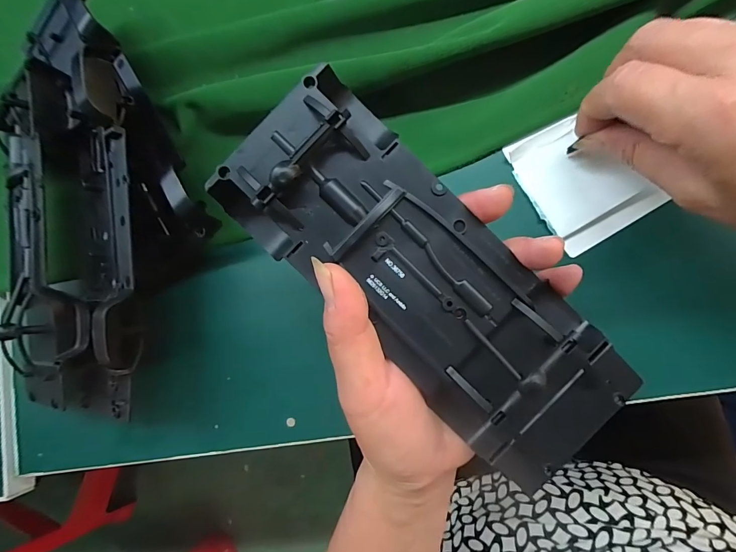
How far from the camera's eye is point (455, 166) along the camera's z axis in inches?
8.88

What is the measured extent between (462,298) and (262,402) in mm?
165

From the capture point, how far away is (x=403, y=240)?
0.162 meters

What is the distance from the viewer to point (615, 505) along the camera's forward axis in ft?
0.892

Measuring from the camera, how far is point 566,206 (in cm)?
21.1

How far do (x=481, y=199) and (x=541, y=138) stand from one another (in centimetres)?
9.3

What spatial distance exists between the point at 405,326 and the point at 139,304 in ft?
0.479

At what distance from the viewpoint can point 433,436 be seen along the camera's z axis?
168mm

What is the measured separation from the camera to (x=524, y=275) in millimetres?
162

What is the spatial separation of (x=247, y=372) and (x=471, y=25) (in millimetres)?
245

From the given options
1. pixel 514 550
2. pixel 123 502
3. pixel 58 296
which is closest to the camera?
pixel 58 296

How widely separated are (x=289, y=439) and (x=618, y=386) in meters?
0.195

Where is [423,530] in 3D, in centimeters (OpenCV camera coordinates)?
(2.8, 12.8, 19.4)

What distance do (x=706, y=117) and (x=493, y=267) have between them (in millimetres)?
87

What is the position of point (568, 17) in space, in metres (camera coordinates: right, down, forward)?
(0.102, -0.132, 0.196)

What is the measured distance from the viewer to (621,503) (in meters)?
0.272

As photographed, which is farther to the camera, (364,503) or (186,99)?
(186,99)

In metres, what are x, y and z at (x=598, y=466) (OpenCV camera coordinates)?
(0.191, 0.158, 0.320)

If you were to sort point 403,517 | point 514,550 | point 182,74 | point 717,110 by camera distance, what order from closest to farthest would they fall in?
point 717,110
point 403,517
point 182,74
point 514,550

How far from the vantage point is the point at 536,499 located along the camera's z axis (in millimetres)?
295

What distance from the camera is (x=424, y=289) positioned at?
0.534ft

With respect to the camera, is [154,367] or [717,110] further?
[154,367]

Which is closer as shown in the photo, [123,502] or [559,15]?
[559,15]
